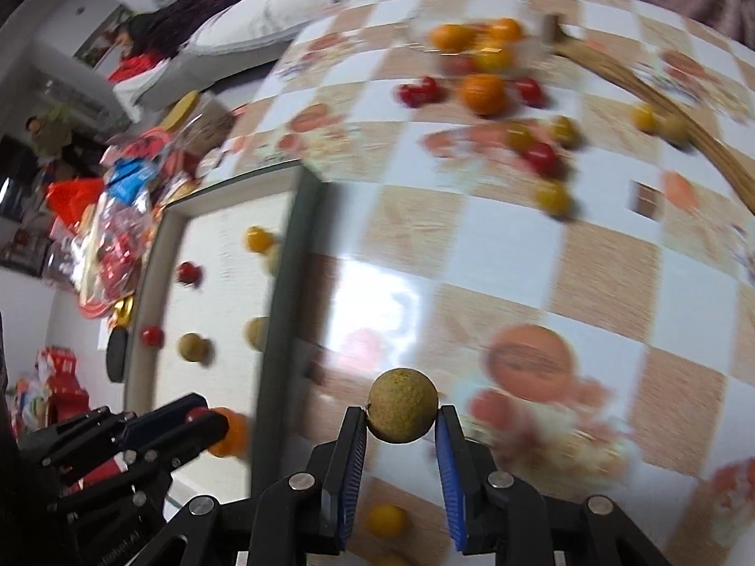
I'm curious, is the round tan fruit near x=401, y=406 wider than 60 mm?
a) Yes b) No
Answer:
b
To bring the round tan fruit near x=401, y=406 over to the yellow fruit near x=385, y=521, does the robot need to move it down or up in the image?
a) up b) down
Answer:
b
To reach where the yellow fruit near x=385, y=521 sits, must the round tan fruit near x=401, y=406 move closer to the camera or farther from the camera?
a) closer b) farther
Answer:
b
